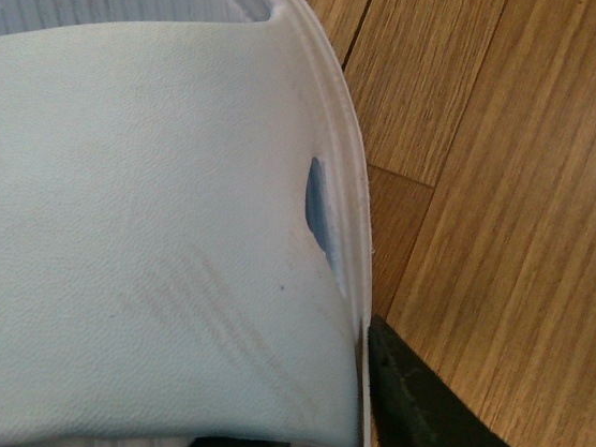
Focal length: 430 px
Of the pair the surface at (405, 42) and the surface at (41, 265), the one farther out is the surface at (405, 42).
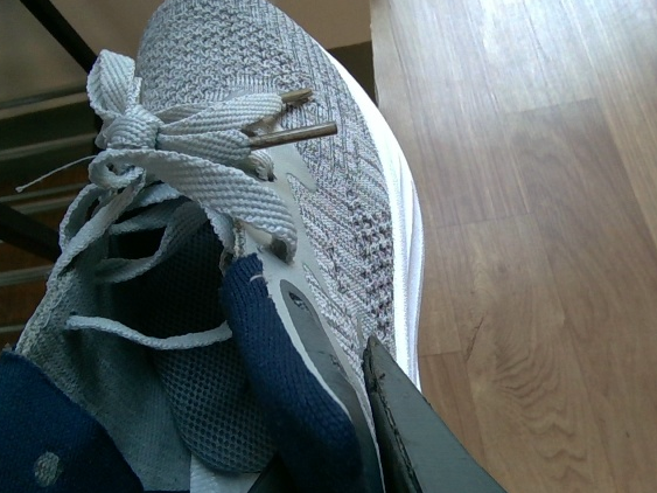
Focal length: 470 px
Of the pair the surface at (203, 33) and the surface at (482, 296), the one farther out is the surface at (482, 296).
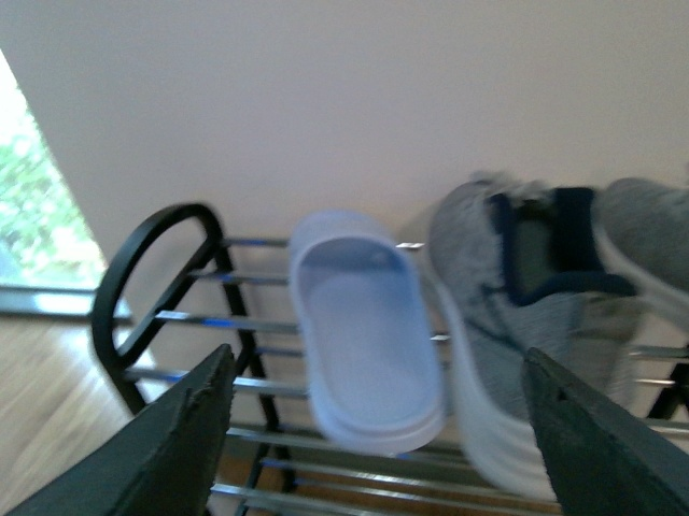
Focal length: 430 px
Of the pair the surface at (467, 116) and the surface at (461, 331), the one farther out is the surface at (467, 116).
